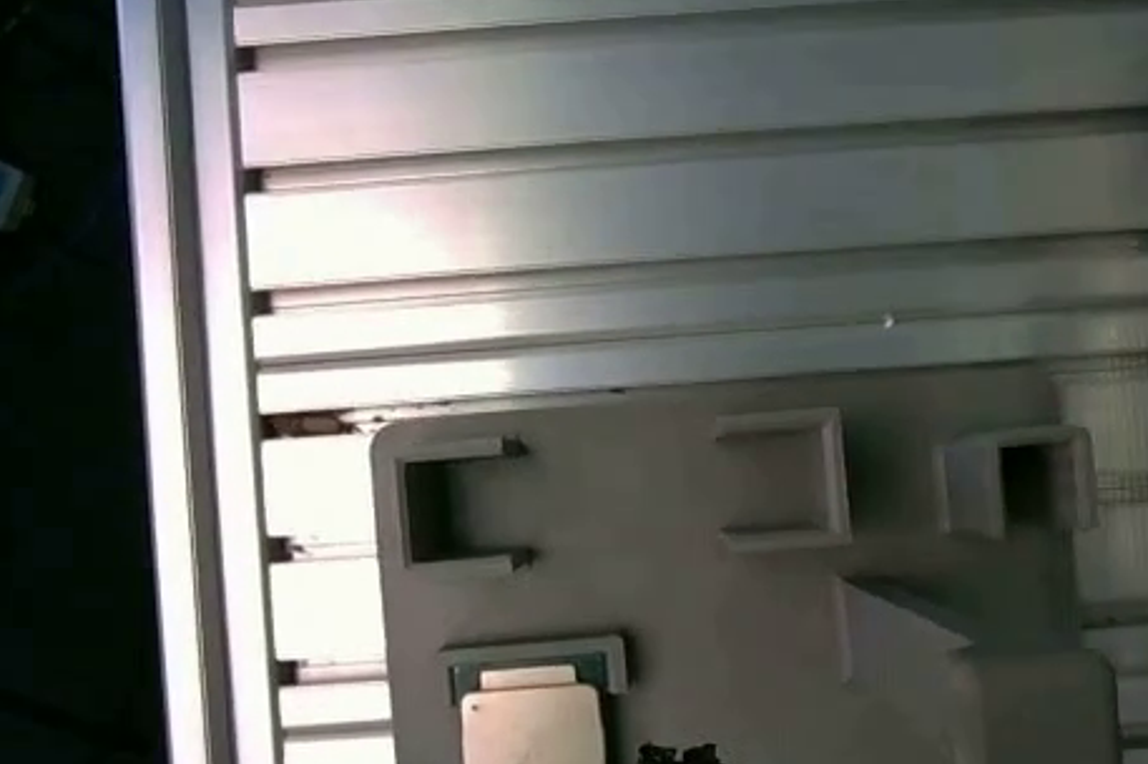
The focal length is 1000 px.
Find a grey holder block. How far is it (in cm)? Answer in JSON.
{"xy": [1028, 473], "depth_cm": 29.9}
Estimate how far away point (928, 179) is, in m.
0.318
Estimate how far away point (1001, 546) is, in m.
0.314
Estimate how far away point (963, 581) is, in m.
0.314
